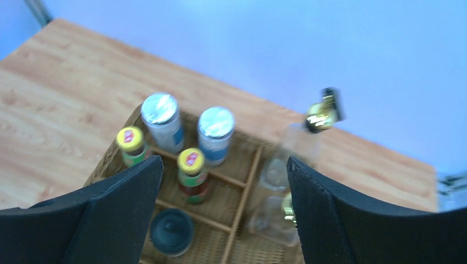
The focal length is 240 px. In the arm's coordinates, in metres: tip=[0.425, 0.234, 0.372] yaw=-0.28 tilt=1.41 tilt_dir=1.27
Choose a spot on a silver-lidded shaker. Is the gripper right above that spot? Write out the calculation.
Silver-lidded shaker: pixel (159, 107)
Going straight down, the gripper lands at: (206, 235)
Offset right in the picture ≈ -0.090 m
Offset up in the picture ≈ 0.173 m
Picture right, in the arm's axes = (cos(yaw), sin(yaw)) = (cos(-0.28), sin(-0.28)) = (0.961, -0.276)
Picture up, in the arm's axes = (-sin(yaw), cos(yaw)) = (0.276, 0.961)
Move = offset right × picture right + offset up × picture up = -0.090 × (0.961, -0.276) + 0.173 × (0.276, 0.961) = (-0.039, 0.191) m
Goal = tip + move = (0.425, 0.234) + (-0.039, 0.191) = (0.386, 0.425) m
Length of the move = √((-0.039)² + 0.191²) = 0.195 m
Lined up (within 0.02 m)? 0.195 ≥ 0.02, so no
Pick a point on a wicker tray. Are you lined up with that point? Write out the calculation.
Wicker tray: pixel (222, 214)
Going straight down, the gripper lands at: (206, 235)
Offset right in the picture ≈ 0.030 m
Offset up in the picture ≈ 0.039 m
Picture right, in the arm's axes = (cos(yaw), sin(yaw)) = (cos(-0.28), sin(-0.28)) = (0.961, -0.276)
Picture up, in the arm's axes = (-sin(yaw), cos(yaw)) = (0.276, 0.961)
Move = offset right × picture right + offset up × picture up = 0.030 × (0.961, -0.276) + 0.039 × (0.276, 0.961) = (0.040, 0.029) m
Goal = tip + move = (0.425, 0.234) + (0.040, 0.029) = (0.465, 0.263) m
Length of the move = √(0.040² + 0.029²) = 0.049 m
Lined up (within 0.02 m)? 0.049 ≥ 0.02, so no
